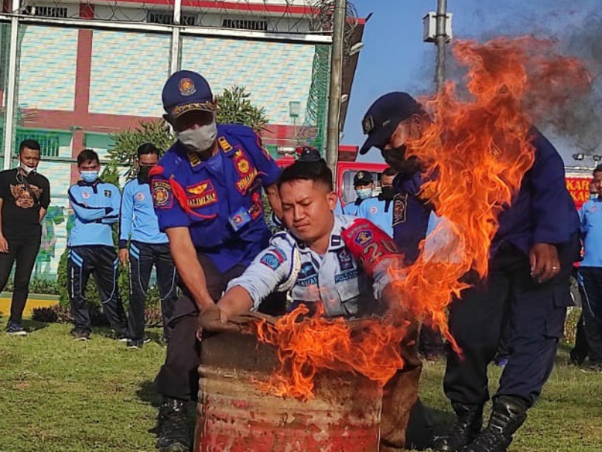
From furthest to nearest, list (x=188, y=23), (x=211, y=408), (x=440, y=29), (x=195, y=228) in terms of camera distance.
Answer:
1. (x=188, y=23)
2. (x=440, y=29)
3. (x=195, y=228)
4. (x=211, y=408)

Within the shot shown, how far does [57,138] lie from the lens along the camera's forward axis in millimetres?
19257

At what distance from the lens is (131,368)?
8.82 metres

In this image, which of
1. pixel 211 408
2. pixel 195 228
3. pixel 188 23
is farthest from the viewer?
pixel 188 23

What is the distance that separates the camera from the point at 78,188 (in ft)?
36.9

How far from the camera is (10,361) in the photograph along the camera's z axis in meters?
8.77

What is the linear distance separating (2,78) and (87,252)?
778 cm

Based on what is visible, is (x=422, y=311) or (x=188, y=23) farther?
(x=188, y=23)

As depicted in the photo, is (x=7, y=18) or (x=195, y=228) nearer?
(x=195, y=228)

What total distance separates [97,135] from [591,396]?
13.8 meters

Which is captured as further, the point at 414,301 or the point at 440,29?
the point at 440,29

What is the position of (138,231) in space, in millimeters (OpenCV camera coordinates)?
(-1766, 64, 10765)

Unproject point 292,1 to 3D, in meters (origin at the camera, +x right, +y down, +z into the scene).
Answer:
(-0.20, -5.56, 24.68)

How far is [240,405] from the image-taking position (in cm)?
457

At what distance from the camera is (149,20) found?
26.0m

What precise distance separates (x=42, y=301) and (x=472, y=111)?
39.7ft

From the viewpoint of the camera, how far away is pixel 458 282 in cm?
513

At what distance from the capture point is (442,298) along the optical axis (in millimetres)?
4834

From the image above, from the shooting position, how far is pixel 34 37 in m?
17.5

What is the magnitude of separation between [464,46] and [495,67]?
0.74 feet

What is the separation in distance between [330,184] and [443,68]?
919 mm

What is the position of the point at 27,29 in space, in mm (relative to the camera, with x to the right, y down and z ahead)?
(-4720, -3381, 17323)

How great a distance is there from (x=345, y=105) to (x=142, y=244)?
16.3 meters
